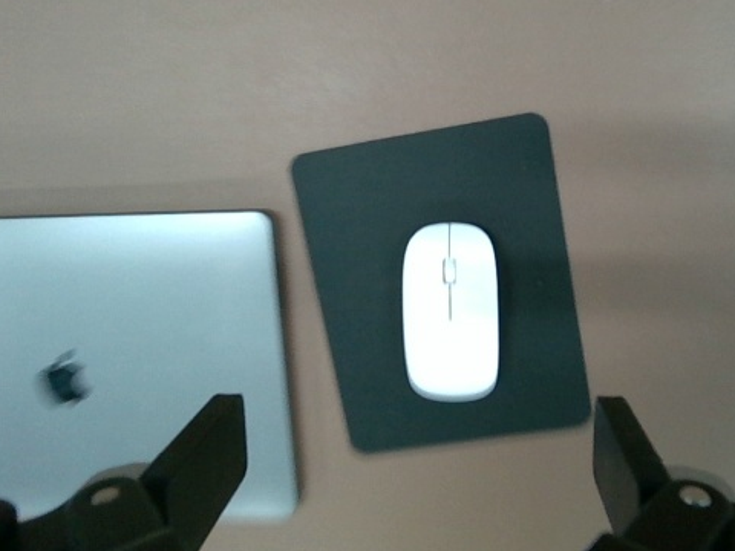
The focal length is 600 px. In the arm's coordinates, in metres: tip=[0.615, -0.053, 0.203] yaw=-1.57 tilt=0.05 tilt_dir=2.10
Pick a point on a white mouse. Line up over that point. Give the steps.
White mouse: at (449, 291)
Going straight down, the gripper lands at: (454, 270)
Error right in the image ≈ -0.003 m
Error up in the image ≈ -0.013 m
Image right, in the arm's axes = (cos(yaw), sin(yaw)) = (cos(-1.57), sin(-1.57)) = (0.001, -1.000)
Image up, in the arm's axes = (-sin(yaw), cos(yaw)) = (1.000, 0.001)
Move = error right × image right + error up × image up = -0.003 × (0.001, -1.000) + (-0.013) × (1.000, 0.001) = (-0.013, 0.003) m
New position = tip + move = (0.615, -0.053) + (-0.013, 0.003) = (0.602, -0.050) m
Distance to move = √((-0.013)² + 0.003²) = 0.013 m
Already lined up (within 0.02 m)? 0.013 < 0.02, so yes
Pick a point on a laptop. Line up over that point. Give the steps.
Laptop: at (106, 325)
Going straight down, the gripper lands at: (454, 270)
Error right in the image ≈ -0.228 m
Error up in the image ≈ -0.039 m
Image right, in the arm's axes = (cos(yaw), sin(yaw)) = (cos(-1.57), sin(-1.57)) = (0.001, -1.000)
Image up, in the arm's axes = (-sin(yaw), cos(yaw)) = (1.000, 0.001)
Move = error right × image right + error up × image up = -0.228 × (0.001, -1.000) + (-0.039) × (1.000, 0.001) = (-0.039, 0.228) m
New position = tip + move = (0.615, -0.053) + (-0.039, 0.228) = (0.576, 0.175) m
Distance to move = √((-0.039)² + 0.228²) = 0.231 m
Already lined up (within 0.02 m)? 0.231 ≥ 0.02, so no
